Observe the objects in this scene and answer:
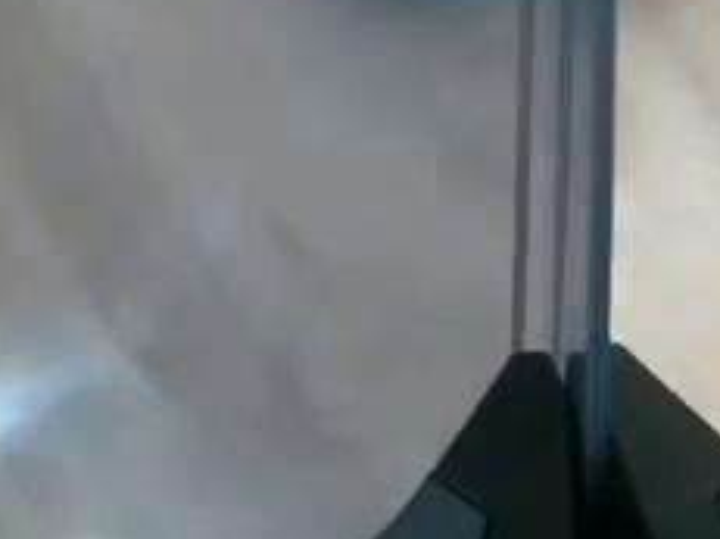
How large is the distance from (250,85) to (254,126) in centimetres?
1.4

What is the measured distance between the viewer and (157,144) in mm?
327

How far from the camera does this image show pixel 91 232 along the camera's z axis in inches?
12.69

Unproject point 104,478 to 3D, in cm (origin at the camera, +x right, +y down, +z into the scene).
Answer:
(-7.3, 6.0, 30.2)

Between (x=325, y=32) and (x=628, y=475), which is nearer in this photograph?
(x=628, y=475)

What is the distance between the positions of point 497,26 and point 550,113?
0.035 m

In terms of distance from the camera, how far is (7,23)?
0.346 m

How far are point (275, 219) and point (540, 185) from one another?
3.22 inches

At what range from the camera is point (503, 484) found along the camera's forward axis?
0.074 metres

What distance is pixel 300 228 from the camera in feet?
1.027

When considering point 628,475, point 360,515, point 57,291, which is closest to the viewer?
point 628,475

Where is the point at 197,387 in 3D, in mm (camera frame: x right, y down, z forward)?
(-47, 34, 305)

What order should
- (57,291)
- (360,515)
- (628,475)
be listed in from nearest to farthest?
(628,475) → (360,515) → (57,291)

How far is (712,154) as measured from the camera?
0.300 m

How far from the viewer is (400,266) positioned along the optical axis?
306mm

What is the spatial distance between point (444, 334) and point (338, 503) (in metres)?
0.056

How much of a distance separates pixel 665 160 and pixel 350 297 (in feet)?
0.342

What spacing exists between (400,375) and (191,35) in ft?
0.433

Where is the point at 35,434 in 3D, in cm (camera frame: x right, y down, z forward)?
(-9.4, 4.8, 30.9)

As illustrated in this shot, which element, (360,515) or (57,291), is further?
(57,291)

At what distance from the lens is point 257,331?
30.7 centimetres

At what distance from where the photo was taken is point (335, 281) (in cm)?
30.7

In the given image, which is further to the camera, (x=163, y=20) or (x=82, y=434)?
(x=163, y=20)
